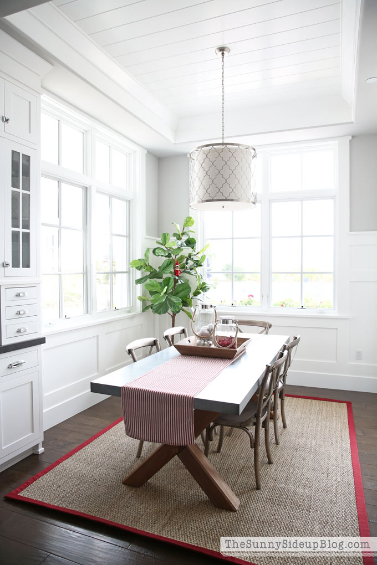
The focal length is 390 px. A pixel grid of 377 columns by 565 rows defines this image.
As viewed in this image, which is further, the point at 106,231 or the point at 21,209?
the point at 106,231

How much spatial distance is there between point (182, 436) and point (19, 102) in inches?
92.6

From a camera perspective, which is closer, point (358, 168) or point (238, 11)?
point (238, 11)

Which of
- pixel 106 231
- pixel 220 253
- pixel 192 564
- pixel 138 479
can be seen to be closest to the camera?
pixel 192 564

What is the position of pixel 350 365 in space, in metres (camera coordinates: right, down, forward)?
(1.78, 0.91, 4.27)

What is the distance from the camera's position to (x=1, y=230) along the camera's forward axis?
2.45 m

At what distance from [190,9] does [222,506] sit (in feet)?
9.96

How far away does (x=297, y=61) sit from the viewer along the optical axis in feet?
10.4

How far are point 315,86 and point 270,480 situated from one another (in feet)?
11.2

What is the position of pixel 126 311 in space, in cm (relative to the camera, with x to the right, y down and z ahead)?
(-72, 34, 453)

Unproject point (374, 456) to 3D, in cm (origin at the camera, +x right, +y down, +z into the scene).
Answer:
(131, 123, 273)

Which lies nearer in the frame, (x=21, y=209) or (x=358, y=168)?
(x=21, y=209)

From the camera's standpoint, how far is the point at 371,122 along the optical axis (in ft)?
12.5

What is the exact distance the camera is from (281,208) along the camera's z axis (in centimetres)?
462

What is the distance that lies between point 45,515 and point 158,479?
0.68m

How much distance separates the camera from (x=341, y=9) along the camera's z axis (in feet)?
8.17

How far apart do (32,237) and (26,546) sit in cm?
183

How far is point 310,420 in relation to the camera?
338 cm

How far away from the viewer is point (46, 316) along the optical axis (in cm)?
329

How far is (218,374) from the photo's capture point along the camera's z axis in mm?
2236

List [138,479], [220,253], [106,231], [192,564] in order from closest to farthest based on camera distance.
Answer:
1. [192,564]
2. [138,479]
3. [106,231]
4. [220,253]

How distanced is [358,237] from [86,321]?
301 cm

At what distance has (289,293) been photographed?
460 cm
